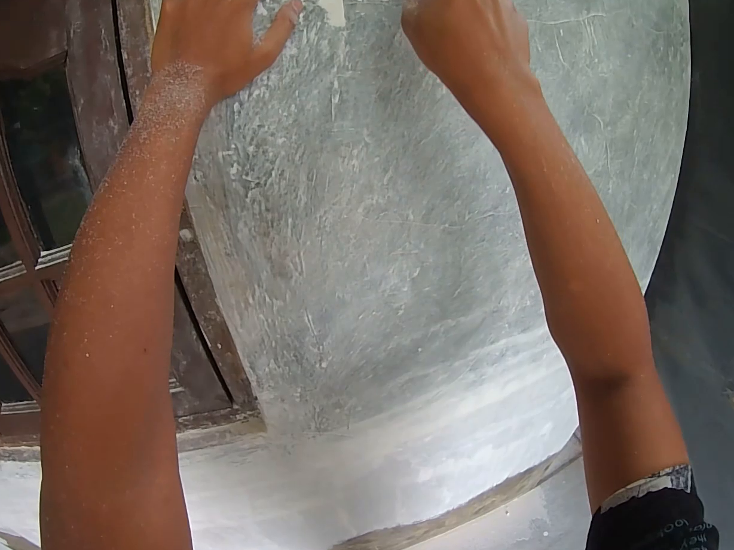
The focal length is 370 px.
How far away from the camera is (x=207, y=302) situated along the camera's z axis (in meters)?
0.393

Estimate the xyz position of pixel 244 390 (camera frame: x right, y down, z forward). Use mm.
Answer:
(-173, 167, 485)

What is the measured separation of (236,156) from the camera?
0.970ft

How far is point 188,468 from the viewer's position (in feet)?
1.601

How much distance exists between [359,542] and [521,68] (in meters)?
1.298

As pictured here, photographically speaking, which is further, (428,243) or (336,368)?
(336,368)

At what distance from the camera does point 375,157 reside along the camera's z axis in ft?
1.128

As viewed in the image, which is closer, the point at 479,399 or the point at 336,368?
the point at 336,368

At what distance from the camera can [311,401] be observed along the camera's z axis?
1.613 feet

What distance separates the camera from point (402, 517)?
922 mm

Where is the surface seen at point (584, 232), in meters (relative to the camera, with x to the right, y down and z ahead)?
(0.141, -0.026, 0.206)

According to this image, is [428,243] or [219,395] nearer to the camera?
[428,243]

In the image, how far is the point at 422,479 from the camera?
0.785 m

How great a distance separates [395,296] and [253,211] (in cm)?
20.1

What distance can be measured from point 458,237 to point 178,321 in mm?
353

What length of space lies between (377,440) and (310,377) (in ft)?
0.761

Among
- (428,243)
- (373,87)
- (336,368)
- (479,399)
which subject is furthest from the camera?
(479,399)

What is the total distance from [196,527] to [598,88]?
1.114m

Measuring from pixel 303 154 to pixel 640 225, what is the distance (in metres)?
0.666

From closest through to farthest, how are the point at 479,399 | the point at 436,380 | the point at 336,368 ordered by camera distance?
the point at 336,368 < the point at 436,380 < the point at 479,399

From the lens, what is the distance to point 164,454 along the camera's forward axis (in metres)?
0.140

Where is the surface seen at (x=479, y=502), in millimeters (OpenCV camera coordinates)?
(422, 848, 1128)

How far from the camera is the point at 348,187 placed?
0.352m
